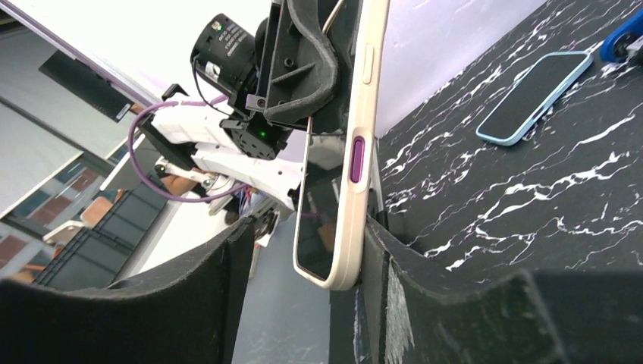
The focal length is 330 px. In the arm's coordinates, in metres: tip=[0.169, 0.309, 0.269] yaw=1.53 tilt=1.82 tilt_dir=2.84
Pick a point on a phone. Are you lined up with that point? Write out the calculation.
Phone: pixel (318, 216)
Going straight down, the gripper lands at: (320, 235)
Gap right in the picture ≈ 0.003 m
Gap up in the picture ≈ 0.011 m
Picture right, in the arm's axes = (cos(yaw), sin(yaw)) = (cos(1.53), sin(1.53)) = (0.041, 0.999)
Picture up, in the arm's axes = (-sin(yaw), cos(yaw)) = (-0.999, 0.041)
Move = gap right · picture right + gap up · picture up = 0.003 · (0.041, 0.999) + 0.011 · (-0.999, 0.041) = (-0.011, 0.003) m
Target = tip + move = (0.169, 0.309) + (-0.011, 0.003) = (0.158, 0.312) m
Distance to move = √((-0.011)² + 0.003²) = 0.011 m
Lined up (within 0.02 m)? 0.011 < 0.02, so yes
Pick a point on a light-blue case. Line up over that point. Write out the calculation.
Light-blue case: pixel (534, 97)
Going straight down, the gripper lands at: (320, 235)
Gap right in the picture ≈ 0.190 m
Gap up in the picture ≈ 0.309 m
Picture right, in the arm's axes = (cos(yaw), sin(yaw)) = (cos(1.53), sin(1.53)) = (0.041, 0.999)
Picture up, in the arm's axes = (-sin(yaw), cos(yaw)) = (-0.999, 0.041)
Move = gap right · picture right + gap up · picture up = 0.190 · (0.041, 0.999) + 0.309 · (-0.999, 0.041) = (-0.301, 0.202) m
Target = tip + move = (0.169, 0.309) + (-0.301, 0.202) = (-0.132, 0.511) m
Distance to move = √((-0.301)² + 0.202²) = 0.362 m
Lined up before the move (within 0.02 m)? 0.362 ≥ 0.02, so no
